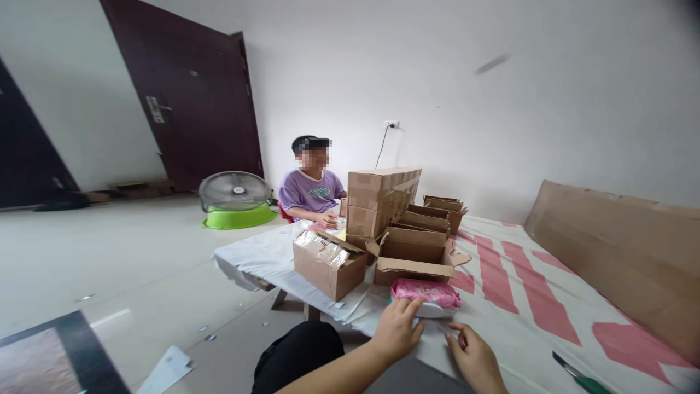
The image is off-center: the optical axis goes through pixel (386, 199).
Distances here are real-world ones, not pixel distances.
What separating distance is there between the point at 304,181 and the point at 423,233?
902 millimetres

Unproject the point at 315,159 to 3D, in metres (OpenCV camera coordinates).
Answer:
(-0.448, -0.335, 1.078)

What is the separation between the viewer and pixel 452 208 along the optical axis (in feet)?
3.240

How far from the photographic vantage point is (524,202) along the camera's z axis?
1.366 meters

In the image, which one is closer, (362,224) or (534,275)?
(362,224)

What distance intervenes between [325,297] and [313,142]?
1.048 m

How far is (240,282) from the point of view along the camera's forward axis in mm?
715

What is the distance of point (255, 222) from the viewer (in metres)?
1.931

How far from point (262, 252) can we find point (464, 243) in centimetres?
89.2

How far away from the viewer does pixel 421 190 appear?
4.207 ft

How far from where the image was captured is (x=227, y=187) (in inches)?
65.91

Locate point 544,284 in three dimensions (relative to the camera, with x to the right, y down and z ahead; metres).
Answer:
(0.567, 0.399, 0.611)

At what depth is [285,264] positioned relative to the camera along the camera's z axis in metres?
0.592

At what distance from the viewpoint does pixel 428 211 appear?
2.936ft

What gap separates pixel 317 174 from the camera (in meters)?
1.139

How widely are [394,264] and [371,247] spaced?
9.1 centimetres

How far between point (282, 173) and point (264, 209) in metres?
0.612

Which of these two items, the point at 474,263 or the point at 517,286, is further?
the point at 474,263

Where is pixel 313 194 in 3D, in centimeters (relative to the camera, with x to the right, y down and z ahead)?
(-49.6, -4.8, 117.0)

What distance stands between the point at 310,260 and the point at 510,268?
75.3 cm
